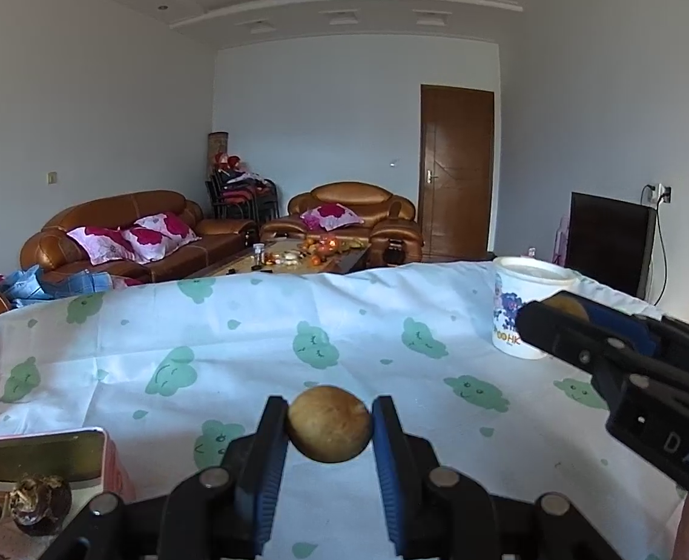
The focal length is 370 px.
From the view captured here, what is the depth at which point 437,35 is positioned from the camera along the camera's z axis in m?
3.670

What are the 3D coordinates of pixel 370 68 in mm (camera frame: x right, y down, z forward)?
(332, -2537, 3896)

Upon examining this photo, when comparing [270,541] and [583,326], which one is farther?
[270,541]

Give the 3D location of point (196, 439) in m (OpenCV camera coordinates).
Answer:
(-0.107, 0.114, 0.234)

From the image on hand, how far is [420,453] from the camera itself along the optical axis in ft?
0.286

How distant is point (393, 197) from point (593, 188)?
2.262 meters

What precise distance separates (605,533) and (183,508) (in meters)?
0.235

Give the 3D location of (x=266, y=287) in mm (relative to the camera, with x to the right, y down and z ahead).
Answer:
(-86, 8, 402)

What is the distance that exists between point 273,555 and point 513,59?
169.78 inches

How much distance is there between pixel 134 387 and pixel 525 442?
1.106 ft

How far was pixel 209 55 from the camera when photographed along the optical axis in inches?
155.79

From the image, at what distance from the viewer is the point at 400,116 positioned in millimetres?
4003

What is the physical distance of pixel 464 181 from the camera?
13.451 ft

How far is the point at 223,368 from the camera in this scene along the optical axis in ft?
1.074

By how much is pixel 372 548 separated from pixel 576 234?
6.697 feet

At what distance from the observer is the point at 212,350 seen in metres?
0.348

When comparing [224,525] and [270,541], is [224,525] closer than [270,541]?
Yes

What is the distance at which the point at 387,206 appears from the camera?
3814mm

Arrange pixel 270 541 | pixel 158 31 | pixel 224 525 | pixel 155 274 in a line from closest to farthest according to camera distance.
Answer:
pixel 224 525 → pixel 270 541 → pixel 155 274 → pixel 158 31

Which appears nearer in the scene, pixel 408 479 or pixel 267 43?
pixel 408 479

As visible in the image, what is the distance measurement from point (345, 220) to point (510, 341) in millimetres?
3218

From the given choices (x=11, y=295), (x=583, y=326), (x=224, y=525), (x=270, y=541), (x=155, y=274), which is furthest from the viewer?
(x=155, y=274)

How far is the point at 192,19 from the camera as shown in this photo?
3076mm
